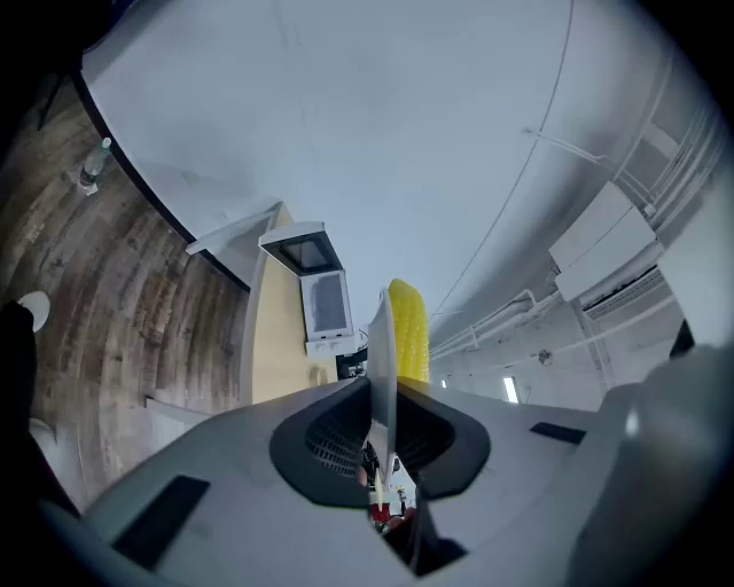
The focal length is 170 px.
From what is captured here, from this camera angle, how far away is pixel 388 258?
1.295 meters

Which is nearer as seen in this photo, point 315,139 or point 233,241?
point 315,139

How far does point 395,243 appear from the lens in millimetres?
1160

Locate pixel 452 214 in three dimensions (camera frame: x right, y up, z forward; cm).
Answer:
(52.0, 49.0, 97.2)

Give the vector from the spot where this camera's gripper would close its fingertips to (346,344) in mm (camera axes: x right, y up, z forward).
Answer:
(-112, -187, 668)

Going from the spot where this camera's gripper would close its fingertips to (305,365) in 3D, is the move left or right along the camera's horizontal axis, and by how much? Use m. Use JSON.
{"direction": "left", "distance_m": 0.304}

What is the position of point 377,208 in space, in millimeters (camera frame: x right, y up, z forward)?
(46, 462, 884)

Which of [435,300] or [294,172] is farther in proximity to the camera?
[435,300]

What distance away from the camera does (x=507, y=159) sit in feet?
2.064

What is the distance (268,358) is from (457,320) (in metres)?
3.515

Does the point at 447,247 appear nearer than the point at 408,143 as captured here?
No

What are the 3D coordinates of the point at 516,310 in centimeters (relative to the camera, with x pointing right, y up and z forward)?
(169.0, -20.0, 163.3)

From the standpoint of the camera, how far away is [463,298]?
7.425ft

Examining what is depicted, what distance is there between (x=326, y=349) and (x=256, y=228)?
764 mm

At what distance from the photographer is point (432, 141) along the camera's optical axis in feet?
1.909

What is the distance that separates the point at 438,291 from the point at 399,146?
1636 mm

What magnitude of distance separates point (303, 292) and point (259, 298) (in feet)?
1.100

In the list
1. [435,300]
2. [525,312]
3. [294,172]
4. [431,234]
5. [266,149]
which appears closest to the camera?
[266,149]

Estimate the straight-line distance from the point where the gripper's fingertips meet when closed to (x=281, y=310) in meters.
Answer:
0.631

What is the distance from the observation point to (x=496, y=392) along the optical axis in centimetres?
293.8

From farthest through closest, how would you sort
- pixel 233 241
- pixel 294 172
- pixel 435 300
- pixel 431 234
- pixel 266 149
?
pixel 435 300
pixel 431 234
pixel 233 241
pixel 294 172
pixel 266 149

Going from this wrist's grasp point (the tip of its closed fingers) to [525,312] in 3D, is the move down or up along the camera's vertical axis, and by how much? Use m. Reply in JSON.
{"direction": "down", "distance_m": 0.162}

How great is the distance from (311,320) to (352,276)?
70.8cm

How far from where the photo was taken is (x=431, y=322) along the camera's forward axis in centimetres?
315.2

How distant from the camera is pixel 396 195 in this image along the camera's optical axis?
824 millimetres

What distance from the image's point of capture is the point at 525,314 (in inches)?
59.45

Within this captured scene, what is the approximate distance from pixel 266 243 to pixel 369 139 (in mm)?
574
